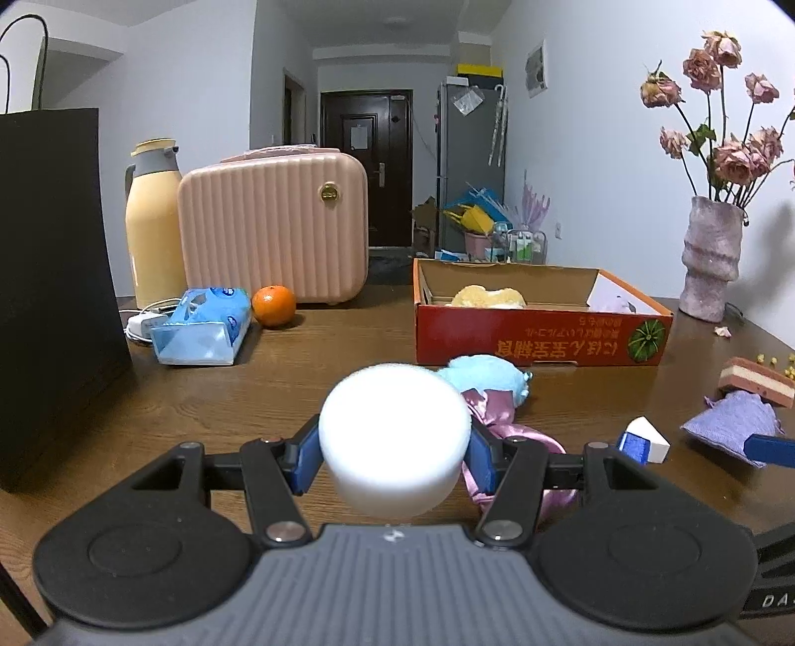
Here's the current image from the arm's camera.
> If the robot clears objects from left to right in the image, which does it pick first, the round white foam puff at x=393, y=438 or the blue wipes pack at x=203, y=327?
the blue wipes pack
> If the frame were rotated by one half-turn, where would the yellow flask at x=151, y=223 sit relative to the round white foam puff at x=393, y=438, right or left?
right
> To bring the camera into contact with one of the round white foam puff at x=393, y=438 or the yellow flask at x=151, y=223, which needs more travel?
the yellow flask
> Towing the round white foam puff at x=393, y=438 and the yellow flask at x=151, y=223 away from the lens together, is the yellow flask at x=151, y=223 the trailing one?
no
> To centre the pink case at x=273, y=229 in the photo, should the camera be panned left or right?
left
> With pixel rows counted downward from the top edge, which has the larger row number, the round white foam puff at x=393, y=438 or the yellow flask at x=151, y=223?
the round white foam puff
